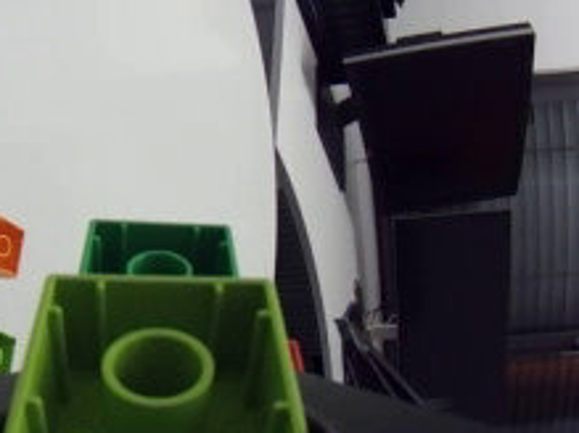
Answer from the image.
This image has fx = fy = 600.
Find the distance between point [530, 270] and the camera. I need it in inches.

about 100.3 inches

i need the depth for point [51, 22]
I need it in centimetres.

about 41.6 centimetres

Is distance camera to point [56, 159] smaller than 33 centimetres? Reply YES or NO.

NO

